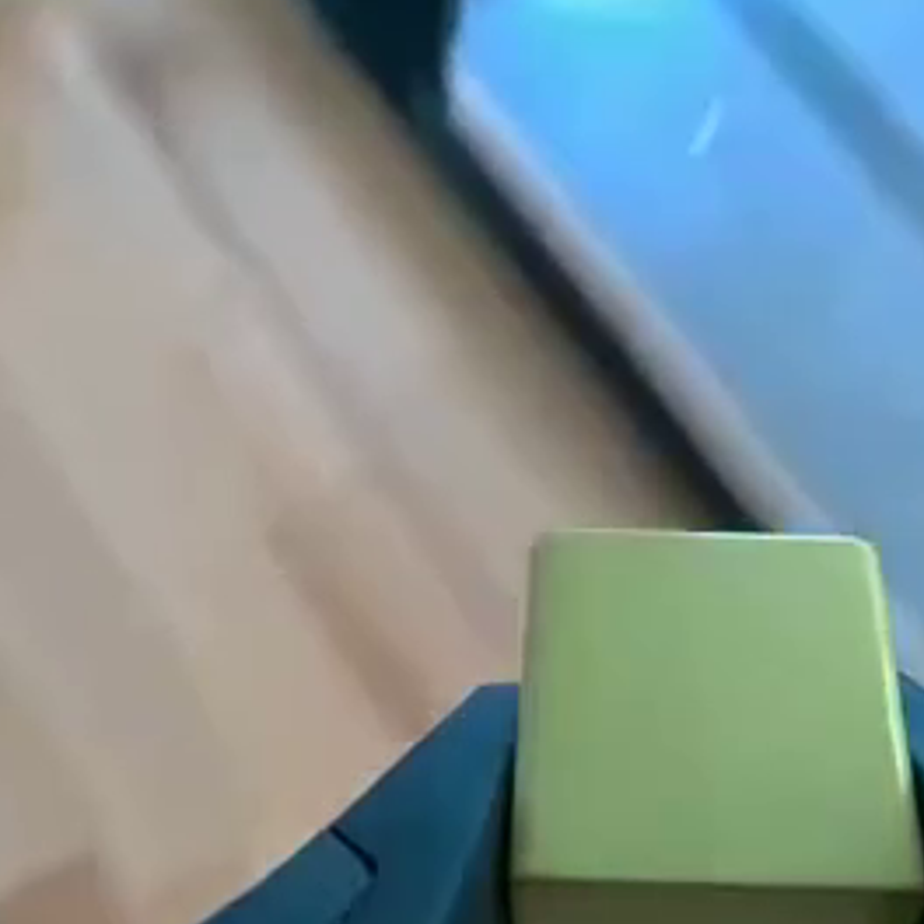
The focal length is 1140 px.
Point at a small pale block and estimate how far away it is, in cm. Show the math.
Location: (712, 852)
Opposite edges: (516, 768), (908, 768)
Size in the image = 908 − 516 = 392 px
Real size ≈ 3.0 cm
Distance = focal length × real size / size in the image = 1140 × 3.0 / 392 = 8.7 cm
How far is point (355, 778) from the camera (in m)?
0.366
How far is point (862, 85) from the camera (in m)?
2.038
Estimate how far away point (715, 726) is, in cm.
8.6
